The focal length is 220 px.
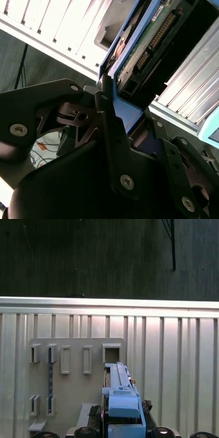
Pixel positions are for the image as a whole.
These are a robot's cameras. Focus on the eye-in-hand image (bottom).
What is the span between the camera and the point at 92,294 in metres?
1.303

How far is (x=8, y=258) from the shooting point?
1.298 metres

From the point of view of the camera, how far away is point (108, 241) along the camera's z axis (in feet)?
4.299

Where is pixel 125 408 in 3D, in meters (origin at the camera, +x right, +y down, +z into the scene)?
(0.009, 0.047, 0.127)

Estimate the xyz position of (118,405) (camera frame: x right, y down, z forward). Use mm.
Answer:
(5, 45, 129)

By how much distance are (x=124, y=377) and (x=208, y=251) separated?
138.9 cm

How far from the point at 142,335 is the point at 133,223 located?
1067 millimetres

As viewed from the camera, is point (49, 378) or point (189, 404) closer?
point (49, 378)

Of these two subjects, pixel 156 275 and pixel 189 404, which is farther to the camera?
pixel 156 275

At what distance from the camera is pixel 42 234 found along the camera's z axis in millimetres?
1302

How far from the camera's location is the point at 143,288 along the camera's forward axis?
4.308 ft

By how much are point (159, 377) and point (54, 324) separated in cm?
25.8

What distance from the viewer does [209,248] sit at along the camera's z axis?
52.60 inches

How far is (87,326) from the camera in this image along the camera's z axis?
47.9 centimetres

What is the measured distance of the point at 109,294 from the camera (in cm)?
130.6

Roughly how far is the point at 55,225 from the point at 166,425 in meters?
1.259

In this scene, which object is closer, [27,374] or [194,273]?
[27,374]

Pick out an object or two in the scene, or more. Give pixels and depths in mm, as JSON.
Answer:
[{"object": "grey fixture plate", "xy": [76, 371], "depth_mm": 468}, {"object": "disk", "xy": [119, 401], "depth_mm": 133}]
